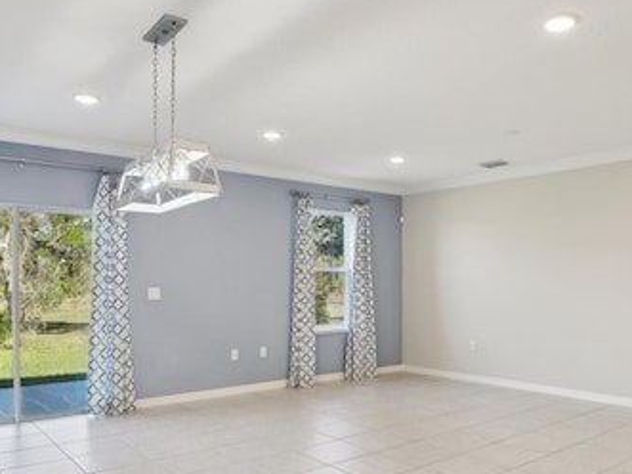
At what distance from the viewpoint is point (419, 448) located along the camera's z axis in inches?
174

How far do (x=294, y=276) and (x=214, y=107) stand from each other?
2921mm

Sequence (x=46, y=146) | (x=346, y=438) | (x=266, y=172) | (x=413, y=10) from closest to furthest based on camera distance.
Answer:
(x=413, y=10) → (x=346, y=438) → (x=46, y=146) → (x=266, y=172)

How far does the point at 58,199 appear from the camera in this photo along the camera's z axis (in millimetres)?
5822

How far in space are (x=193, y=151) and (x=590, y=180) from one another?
14.9ft

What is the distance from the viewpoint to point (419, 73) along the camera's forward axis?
3871 mm

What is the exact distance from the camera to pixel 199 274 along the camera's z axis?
6.54 meters

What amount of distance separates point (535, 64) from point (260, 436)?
3535 millimetres

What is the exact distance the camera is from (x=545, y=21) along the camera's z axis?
3.06 metres

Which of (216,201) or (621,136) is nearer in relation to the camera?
(621,136)

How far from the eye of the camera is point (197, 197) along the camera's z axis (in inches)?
138

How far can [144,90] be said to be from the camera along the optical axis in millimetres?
4401

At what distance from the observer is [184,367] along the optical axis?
20.9ft

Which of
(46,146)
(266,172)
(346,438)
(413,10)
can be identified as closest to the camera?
(413,10)

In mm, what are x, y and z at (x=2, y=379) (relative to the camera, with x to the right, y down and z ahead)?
(-3016, 1403, 5843)

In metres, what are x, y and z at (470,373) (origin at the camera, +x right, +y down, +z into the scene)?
(2.01, 1.77, 7.30)

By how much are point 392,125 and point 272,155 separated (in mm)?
1752

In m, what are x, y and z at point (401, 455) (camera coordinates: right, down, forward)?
(0.65, 1.65, 4.24)

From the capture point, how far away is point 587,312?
6079 mm

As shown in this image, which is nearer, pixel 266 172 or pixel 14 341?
pixel 14 341

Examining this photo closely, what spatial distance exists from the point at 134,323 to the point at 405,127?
10.9 ft

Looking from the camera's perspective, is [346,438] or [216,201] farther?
[216,201]

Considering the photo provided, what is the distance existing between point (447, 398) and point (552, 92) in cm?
353
